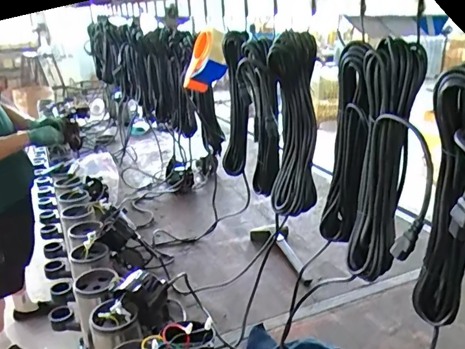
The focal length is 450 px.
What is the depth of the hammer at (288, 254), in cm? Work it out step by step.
Edges: (251, 229), (312, 280)
True size across the view ≈ 24.0 cm
Size in the image = sqrt((312 - 251)^2 + (280 - 229)^2) = 80 px
Distance from the camera = focal length * true size / size in the image = 450 * 24.0 / 80 = 135.0 cm
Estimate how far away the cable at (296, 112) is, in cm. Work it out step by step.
Edges: (291, 29), (290, 216)
True size across the view ≈ 35.5 cm
Size in the image = sqrt((291 - 290)^2 + (216 - 29)^2) = 187 px
Distance from the camera = focal length * true size / size in the image = 450 * 35.5 / 187 = 85.4 cm
